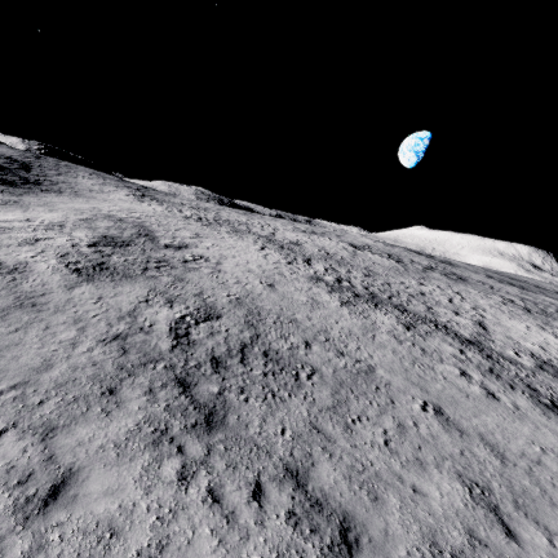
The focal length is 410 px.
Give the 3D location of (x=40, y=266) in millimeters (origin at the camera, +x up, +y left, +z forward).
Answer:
(568, 11275, 18212)

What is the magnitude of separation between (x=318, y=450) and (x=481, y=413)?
7549mm

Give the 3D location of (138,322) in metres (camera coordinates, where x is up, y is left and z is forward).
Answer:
(-1.66, 5.45, 15.47)

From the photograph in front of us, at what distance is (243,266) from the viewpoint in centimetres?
2873

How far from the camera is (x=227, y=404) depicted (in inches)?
474

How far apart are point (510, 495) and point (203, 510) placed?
8.18 m

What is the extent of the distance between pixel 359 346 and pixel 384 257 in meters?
37.9

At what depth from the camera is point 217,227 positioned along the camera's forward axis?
152 feet

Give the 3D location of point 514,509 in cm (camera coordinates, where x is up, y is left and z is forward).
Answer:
(-561, -566, 1131)

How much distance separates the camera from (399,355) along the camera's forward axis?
1940 centimetres

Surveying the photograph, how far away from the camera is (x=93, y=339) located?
13.3 meters

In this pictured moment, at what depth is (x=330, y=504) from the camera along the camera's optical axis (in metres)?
9.61

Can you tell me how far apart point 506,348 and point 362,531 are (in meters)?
19.0

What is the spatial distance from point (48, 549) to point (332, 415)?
8388mm

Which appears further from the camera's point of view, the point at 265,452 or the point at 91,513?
the point at 265,452

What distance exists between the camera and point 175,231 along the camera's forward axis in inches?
1461

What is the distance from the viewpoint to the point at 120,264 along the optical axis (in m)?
21.9

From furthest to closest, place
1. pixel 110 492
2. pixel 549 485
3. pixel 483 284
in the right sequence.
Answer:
pixel 483 284 > pixel 549 485 > pixel 110 492

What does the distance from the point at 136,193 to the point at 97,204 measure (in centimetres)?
2154

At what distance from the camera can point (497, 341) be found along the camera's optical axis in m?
25.7

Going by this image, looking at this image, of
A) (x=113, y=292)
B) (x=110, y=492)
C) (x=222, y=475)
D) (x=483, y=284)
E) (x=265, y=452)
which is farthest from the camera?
(x=483, y=284)

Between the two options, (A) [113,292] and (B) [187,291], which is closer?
(A) [113,292]

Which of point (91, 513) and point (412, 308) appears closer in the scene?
point (91, 513)
